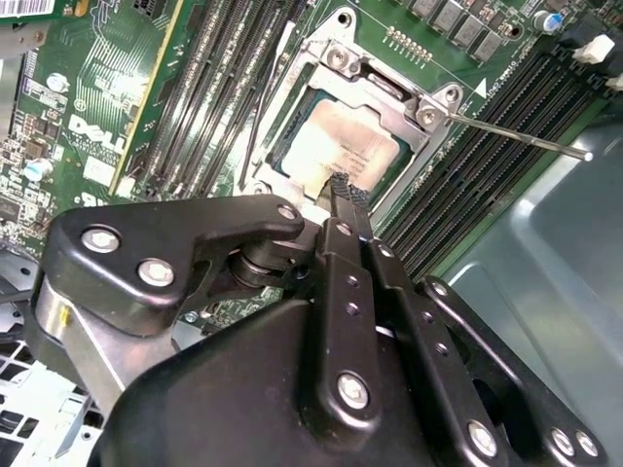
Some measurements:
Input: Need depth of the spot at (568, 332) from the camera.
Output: 14.3 cm
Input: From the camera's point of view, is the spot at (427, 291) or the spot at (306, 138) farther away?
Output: the spot at (306, 138)
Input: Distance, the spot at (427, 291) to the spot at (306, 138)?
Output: 8.7 cm
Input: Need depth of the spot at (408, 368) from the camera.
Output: 8.3 cm
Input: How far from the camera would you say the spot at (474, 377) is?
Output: 10.3 cm
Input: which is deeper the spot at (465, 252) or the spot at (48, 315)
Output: the spot at (465, 252)
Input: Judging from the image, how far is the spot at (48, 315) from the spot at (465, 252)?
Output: 19.0 cm
